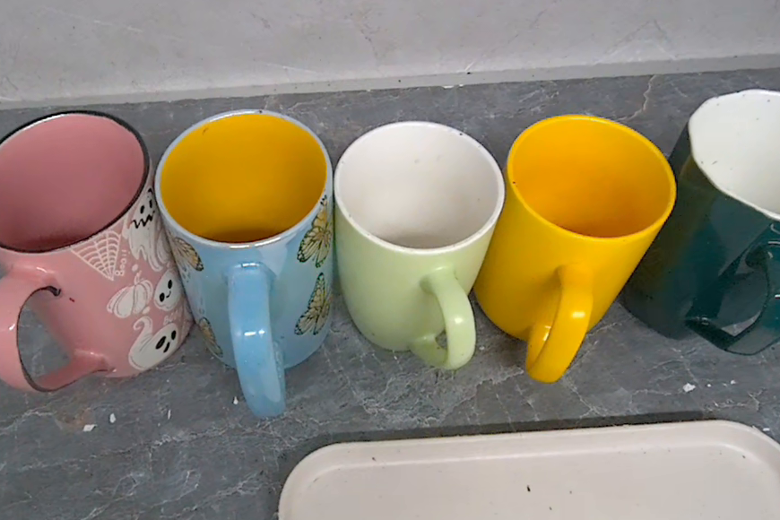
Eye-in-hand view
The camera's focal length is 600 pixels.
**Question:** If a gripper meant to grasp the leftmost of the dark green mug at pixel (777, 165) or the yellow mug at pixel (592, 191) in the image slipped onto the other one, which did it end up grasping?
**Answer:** the dark green mug

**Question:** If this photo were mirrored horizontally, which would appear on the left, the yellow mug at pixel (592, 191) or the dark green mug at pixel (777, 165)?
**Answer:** the dark green mug

